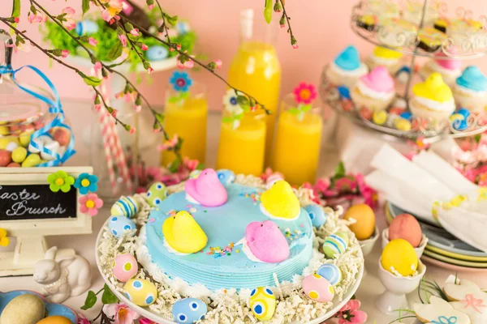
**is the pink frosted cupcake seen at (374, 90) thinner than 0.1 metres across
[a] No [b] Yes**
b

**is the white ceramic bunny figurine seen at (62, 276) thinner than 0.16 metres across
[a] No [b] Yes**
b

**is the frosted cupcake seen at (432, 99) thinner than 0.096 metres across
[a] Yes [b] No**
a

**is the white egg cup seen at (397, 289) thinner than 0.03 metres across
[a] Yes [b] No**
b

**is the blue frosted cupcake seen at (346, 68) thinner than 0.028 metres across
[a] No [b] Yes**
a

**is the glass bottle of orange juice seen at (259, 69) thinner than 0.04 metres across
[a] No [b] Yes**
a

